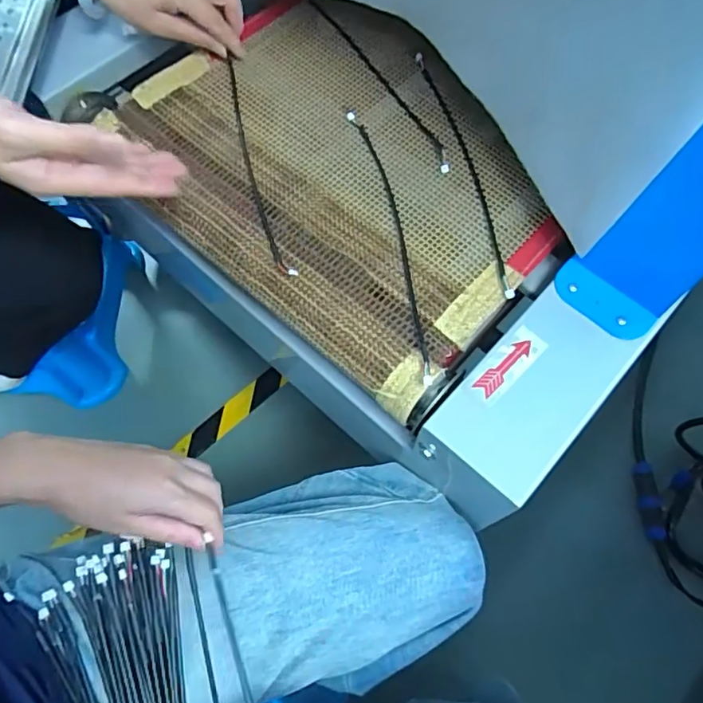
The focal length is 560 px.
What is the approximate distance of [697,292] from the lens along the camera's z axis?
96.3cm

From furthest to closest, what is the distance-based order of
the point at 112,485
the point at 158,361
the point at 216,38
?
the point at 158,361 > the point at 216,38 > the point at 112,485

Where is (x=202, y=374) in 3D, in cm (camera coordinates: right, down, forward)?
(-27.9, 4.3, 105.9)

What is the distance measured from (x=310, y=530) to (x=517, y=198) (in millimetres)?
334

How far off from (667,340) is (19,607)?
102.1 centimetres

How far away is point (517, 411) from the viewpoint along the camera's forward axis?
40.2cm

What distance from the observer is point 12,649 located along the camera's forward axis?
36.5 centimetres

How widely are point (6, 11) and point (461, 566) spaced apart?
0.679 meters

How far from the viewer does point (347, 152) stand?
508 mm

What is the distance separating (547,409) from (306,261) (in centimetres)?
22.0

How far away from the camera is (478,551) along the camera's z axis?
17.48 inches

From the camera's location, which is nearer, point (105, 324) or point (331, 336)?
point (331, 336)

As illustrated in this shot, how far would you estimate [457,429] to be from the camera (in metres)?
0.395

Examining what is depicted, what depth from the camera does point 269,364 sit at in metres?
1.044

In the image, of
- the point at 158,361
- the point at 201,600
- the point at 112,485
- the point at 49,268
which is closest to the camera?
the point at 112,485

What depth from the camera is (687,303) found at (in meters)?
0.985

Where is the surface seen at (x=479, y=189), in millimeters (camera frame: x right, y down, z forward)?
(114, -145, 502)

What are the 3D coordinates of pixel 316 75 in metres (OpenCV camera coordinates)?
(-0.034, -0.270, 0.553)

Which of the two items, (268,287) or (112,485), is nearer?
(112,485)

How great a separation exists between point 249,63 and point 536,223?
320 mm

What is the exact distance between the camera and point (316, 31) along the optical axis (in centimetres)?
58.8

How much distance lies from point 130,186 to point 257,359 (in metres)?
0.660

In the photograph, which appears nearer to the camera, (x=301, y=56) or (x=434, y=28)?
(x=434, y=28)
